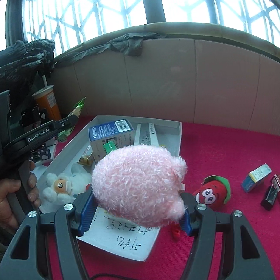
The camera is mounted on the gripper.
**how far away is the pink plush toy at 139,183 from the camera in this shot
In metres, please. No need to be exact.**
0.08

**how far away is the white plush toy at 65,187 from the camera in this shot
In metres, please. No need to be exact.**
0.18

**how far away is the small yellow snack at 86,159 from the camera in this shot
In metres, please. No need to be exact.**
0.27

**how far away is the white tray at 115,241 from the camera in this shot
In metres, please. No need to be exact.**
0.16

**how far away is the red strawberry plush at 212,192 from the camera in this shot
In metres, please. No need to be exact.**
0.16

